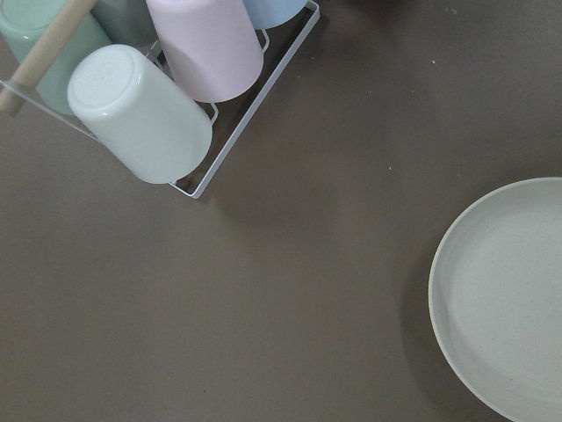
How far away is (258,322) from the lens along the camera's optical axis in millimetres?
375

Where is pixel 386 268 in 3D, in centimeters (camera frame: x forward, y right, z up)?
(36.4, 9.4, -4.9)

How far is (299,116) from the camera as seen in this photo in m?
0.398

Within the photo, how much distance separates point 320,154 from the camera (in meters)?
0.389

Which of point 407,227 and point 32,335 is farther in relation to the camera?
point 32,335

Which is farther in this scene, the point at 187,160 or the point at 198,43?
the point at 187,160

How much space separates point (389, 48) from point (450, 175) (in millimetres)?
136

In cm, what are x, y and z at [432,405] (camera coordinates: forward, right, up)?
(34.2, 12.7, -16.1)

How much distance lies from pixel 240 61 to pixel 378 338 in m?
0.255

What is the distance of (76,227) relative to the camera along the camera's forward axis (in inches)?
16.47

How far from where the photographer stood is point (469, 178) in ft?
1.198

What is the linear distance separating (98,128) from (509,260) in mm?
336

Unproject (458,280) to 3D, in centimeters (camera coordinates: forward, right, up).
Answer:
(35.1, 15.2, -5.7)

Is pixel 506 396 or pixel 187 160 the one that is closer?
pixel 187 160

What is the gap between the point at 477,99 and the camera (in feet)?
1.226

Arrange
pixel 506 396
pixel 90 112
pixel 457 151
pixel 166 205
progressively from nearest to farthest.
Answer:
pixel 90 112
pixel 506 396
pixel 457 151
pixel 166 205

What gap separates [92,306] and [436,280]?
32.4 cm

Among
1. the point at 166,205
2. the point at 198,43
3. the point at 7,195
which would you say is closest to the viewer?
the point at 198,43

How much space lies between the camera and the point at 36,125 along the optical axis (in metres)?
0.444

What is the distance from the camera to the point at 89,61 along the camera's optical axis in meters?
0.259

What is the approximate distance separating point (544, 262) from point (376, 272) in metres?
0.140

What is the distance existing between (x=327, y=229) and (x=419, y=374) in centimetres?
14.6

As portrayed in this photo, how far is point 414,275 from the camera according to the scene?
36.0cm
